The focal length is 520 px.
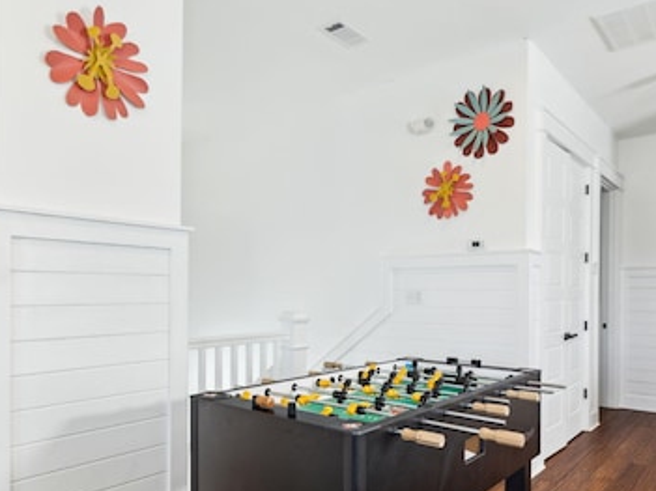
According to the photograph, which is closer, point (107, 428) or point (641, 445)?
point (107, 428)

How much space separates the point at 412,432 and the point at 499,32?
107 inches

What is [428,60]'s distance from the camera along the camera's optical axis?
367 centimetres

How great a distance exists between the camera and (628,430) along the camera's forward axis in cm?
414

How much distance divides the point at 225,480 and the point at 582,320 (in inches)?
138

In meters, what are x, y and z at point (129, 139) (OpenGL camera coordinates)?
(-0.77, 0.41, -2.19)

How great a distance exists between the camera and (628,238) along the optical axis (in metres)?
5.09

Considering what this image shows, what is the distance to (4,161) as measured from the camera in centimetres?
187

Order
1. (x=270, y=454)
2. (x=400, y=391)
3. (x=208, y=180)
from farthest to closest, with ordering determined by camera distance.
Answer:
(x=208, y=180), (x=400, y=391), (x=270, y=454)

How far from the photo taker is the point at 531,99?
3298 mm

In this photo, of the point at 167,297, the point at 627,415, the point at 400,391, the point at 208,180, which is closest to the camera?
the point at 400,391

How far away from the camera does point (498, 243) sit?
3.31m

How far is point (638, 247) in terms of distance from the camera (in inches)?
198

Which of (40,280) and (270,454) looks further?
(40,280)

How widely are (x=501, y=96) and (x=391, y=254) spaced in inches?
51.2

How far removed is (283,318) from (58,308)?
5.73 ft

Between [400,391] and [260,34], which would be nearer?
[400,391]

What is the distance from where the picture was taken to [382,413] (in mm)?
1544

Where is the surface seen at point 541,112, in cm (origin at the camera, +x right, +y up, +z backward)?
(138, 84, -340)

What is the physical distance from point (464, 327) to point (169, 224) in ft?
6.75

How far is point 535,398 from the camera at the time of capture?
6.26 ft

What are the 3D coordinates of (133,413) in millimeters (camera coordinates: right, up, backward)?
(-774, -683, -2103)

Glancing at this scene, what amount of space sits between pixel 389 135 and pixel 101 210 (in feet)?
7.98
